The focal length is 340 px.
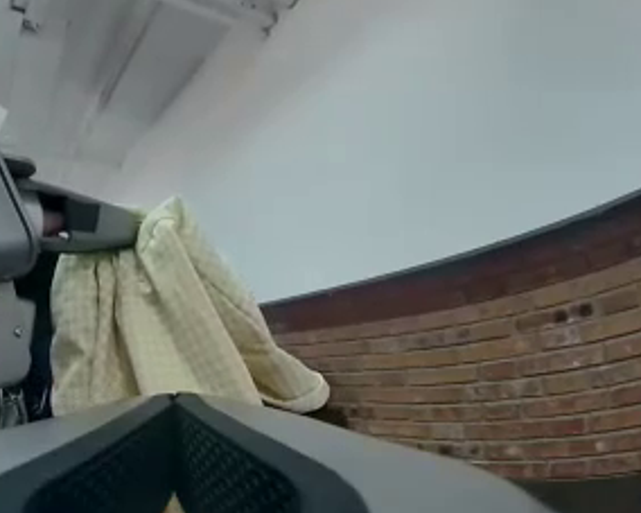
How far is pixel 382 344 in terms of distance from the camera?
1.310 metres

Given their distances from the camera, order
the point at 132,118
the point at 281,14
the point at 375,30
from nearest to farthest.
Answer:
the point at 375,30 → the point at 281,14 → the point at 132,118

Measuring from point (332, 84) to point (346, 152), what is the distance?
0.314m

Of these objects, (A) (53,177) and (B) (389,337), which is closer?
(B) (389,337)

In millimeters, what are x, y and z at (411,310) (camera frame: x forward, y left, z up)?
(1256, -321, -186)

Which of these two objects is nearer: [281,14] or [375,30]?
[375,30]

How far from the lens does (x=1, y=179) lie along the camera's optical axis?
0.363 ft

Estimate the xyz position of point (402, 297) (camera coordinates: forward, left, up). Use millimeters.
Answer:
(1279, -293, -143)

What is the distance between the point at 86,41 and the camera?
164.4cm

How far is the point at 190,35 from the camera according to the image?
1824 mm

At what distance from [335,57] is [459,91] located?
0.573 meters

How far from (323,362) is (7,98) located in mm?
2334

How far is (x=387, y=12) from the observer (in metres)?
1.210

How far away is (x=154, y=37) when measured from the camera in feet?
5.718

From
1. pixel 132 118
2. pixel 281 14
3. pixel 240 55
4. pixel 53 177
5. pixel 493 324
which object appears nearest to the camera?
pixel 493 324

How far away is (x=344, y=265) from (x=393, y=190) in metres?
0.319

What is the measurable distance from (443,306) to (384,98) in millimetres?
740

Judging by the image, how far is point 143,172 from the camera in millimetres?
2563

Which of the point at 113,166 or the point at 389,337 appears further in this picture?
the point at 113,166

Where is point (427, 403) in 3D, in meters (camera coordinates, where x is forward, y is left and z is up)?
(1.178, -0.378, -0.485)

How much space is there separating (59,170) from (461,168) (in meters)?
3.604

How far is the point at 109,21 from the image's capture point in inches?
62.04

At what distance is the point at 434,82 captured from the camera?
111.3cm
